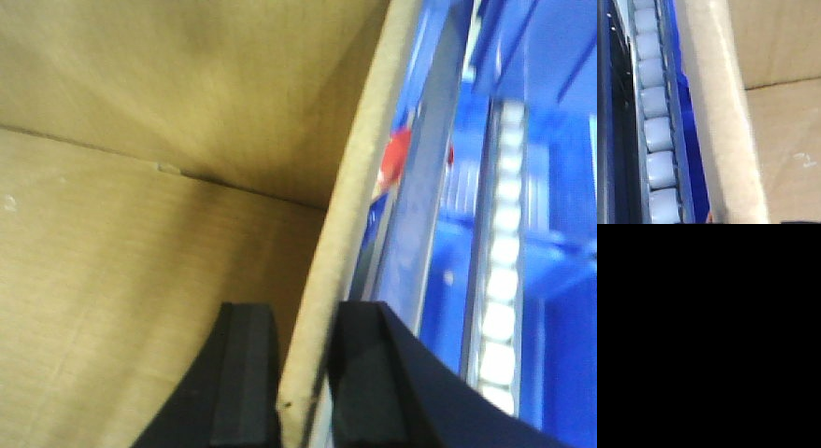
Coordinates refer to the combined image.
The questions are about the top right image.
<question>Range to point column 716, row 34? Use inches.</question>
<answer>4.2 inches</answer>
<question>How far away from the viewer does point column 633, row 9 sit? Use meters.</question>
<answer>0.538 meters</answer>
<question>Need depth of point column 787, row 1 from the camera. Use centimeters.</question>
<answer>25.9 centimeters</answer>
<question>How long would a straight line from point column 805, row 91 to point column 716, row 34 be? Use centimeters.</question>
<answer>23.4 centimeters</answer>
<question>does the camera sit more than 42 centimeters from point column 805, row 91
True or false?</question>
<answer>false</answer>
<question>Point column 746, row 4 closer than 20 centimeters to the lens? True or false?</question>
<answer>false</answer>
